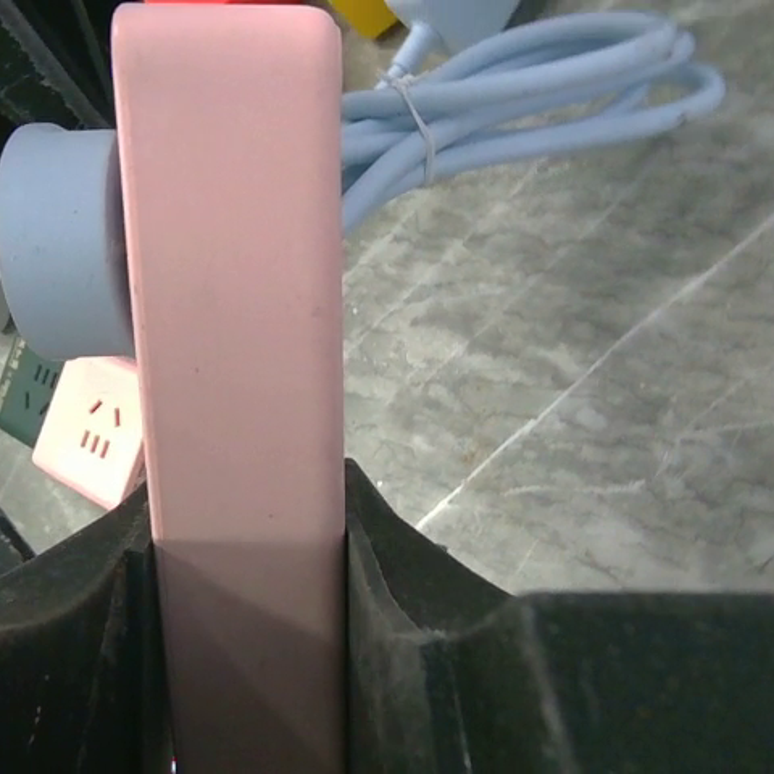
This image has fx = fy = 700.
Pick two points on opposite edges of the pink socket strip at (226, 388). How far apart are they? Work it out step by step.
Physical size ~ 2.6 cm
Edges: (143, 389), (341, 388)
Size in pixels = sqrt((341 - 143)**2 + (389 - 388)**2) = 198 px
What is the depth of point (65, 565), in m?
0.087
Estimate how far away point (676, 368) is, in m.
0.221
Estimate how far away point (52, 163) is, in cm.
9.6
